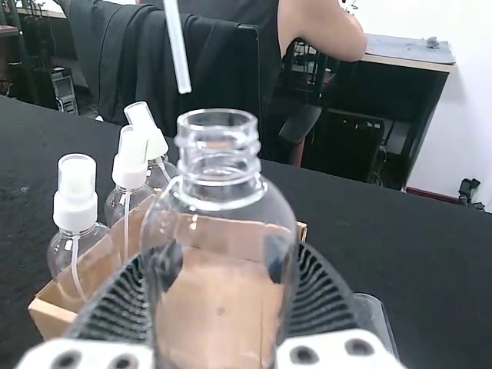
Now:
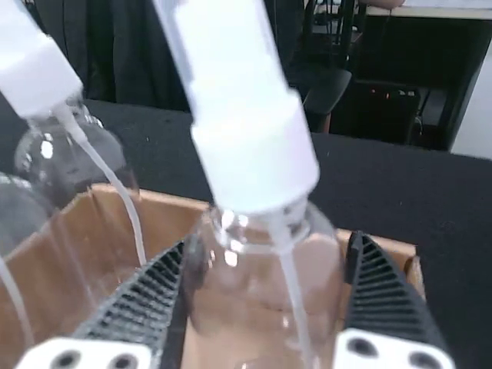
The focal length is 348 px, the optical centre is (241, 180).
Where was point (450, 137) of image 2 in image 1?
[410, 166]
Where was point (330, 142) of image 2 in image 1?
[285, 165]
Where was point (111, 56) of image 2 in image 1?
[133, 92]
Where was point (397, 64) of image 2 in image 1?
[365, 100]
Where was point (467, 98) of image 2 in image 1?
[423, 133]
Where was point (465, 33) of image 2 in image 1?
[422, 78]
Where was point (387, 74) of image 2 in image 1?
[356, 108]
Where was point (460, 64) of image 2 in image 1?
[418, 103]
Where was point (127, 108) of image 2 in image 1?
hidden
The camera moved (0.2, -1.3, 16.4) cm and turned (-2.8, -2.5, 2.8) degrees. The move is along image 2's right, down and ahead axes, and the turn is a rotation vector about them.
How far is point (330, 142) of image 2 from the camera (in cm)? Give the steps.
Same point in image 1: (285, 165)
Lens distortion: small
Without the rotation = (285, 165) rotated by (2.8, 2.5, -2.8) degrees = (299, 145)
Disparity in x = 299 - 330 = -31 px
Pixels from centre = 299 - 241 = 58 px
Depth = (focal length × move right - pixels from centre × move ahead) / disparity = (348 × 0.2 - 58 × 16.4) / (-31) = (69.6 - 951.2) / (-31) = -881.6 / (-31) = 28.4 cm
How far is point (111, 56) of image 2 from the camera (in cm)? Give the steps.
Same point in image 1: (133, 92)
Lens distortion: small
Without the rotation = (133, 92) rotated by (2.8, 2.5, -2.8) degrees = (144, 80)
Disparity in x = 144 - 111 = 33 px
Pixels from centre = 144 - 241 = -97 px
Depth = (focal length × move right - pixels from centre × move ahead) / disparity = (348 × 0.2 - (-97) × 16.4) / 33 = (69.6 - (-1590.8)) / 33 = 1660.4 / 33 = 50.3 cm
